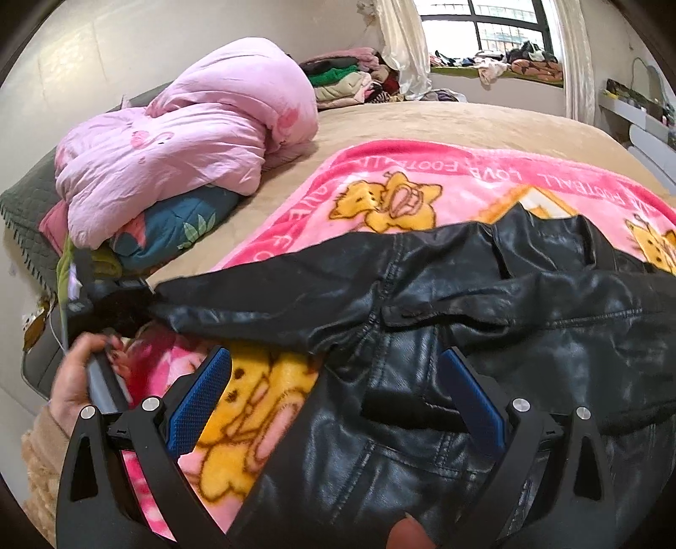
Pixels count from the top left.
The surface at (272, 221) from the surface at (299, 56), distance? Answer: 2.368 m
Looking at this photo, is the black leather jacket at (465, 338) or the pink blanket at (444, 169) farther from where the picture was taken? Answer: The pink blanket
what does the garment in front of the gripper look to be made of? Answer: It looks like shiny leather or faux leather.
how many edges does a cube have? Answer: 12
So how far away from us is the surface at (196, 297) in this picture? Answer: 0.328 m
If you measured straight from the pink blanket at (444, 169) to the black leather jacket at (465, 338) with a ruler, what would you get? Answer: 0.423 m
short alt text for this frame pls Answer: Gripper over clothing laid on a bed
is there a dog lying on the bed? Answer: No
